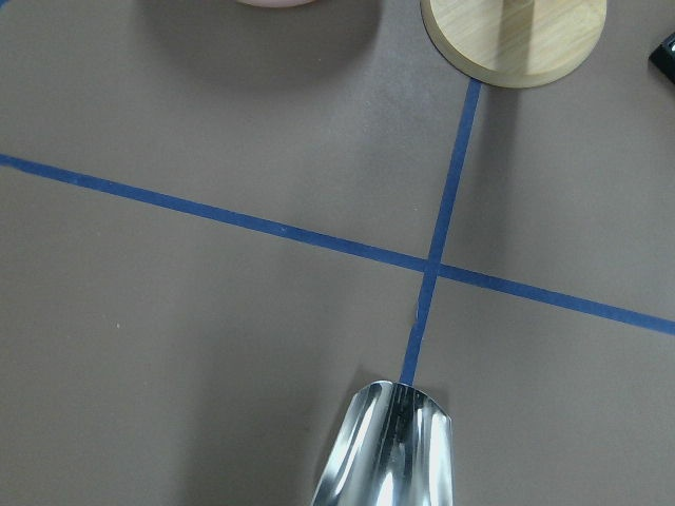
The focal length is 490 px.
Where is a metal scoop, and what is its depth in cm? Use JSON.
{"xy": [390, 459], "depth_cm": 33.0}
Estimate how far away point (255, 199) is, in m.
0.38
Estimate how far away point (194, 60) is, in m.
0.40
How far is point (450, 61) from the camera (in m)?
0.40
